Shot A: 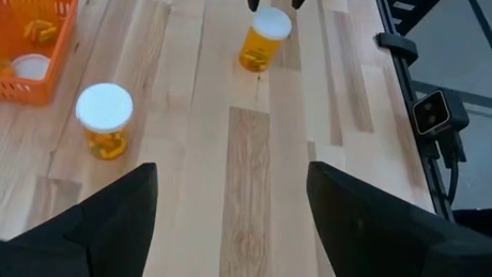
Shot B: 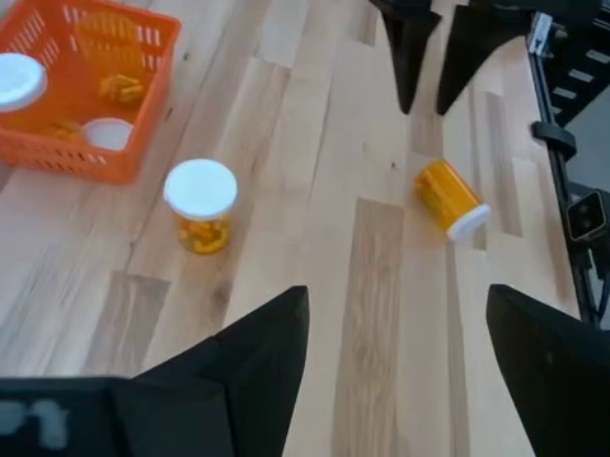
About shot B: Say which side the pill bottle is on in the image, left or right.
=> Left
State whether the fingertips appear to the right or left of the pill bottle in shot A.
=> Right
